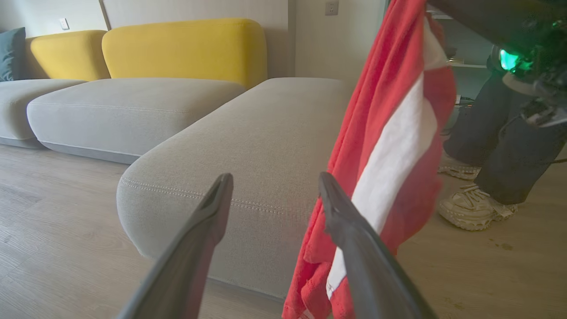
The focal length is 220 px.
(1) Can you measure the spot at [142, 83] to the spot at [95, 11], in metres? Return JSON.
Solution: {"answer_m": 1.125}
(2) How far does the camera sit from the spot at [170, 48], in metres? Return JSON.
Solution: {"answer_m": 1.312}
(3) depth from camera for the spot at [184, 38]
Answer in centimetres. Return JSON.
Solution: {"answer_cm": 126.2}
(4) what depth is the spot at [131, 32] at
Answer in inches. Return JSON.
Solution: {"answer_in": 53.5}
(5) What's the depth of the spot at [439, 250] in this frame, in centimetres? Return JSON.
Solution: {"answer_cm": 66.9}
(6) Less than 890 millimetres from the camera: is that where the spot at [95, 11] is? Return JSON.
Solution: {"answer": false}
